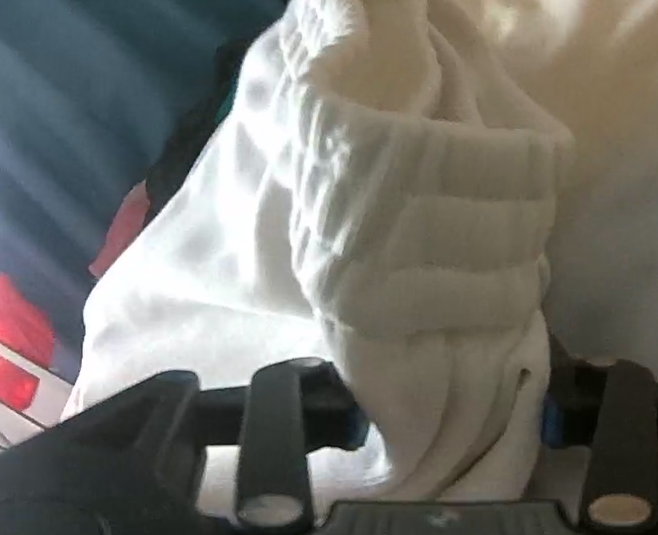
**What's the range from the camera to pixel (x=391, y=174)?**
Approximately 8.9 cm.

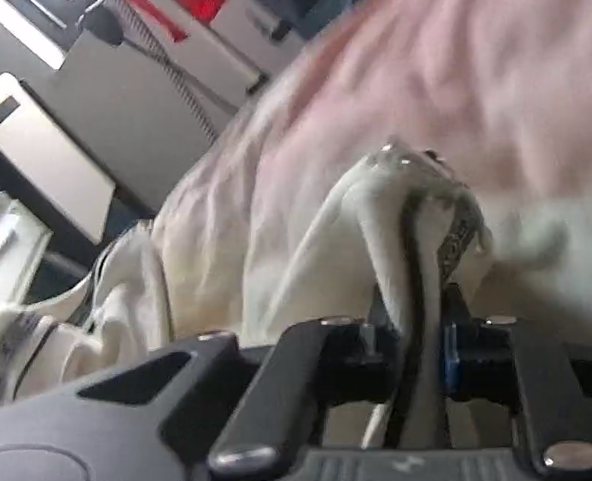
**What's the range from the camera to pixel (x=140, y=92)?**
Approximately 145.7 cm.

